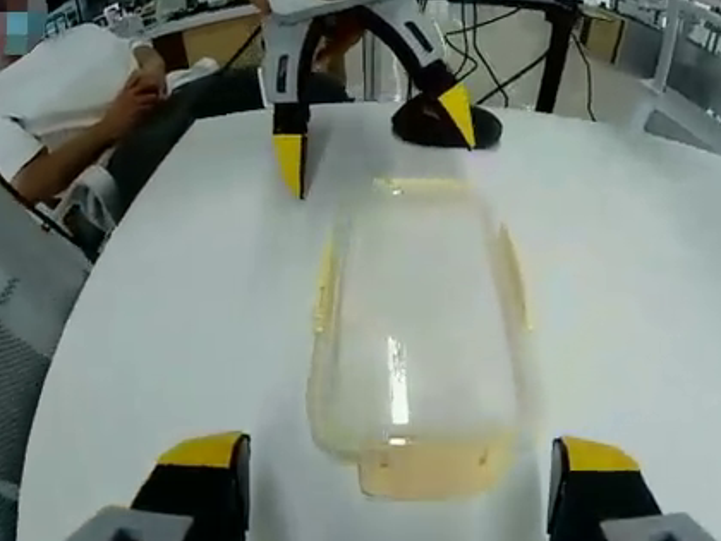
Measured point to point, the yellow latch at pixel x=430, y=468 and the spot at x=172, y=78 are 90.8 cm apart.
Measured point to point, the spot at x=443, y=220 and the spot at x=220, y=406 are 18.1 cm apart.
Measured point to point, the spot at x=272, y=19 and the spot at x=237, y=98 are 51.5 cm apart.
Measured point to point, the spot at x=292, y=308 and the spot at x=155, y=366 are 9.0 cm apart.
